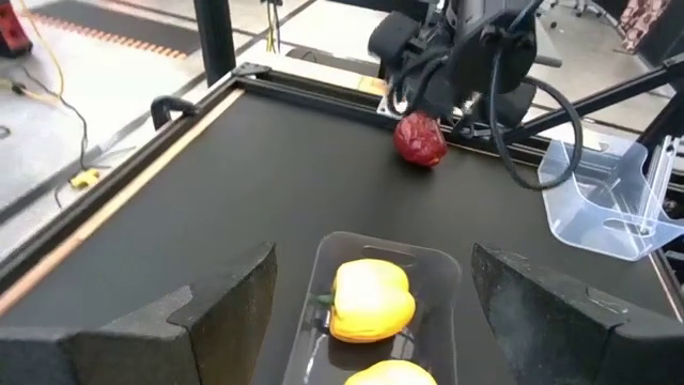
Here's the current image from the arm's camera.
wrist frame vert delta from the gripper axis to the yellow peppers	down: 0.138 m
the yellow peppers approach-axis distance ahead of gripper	0.164 m
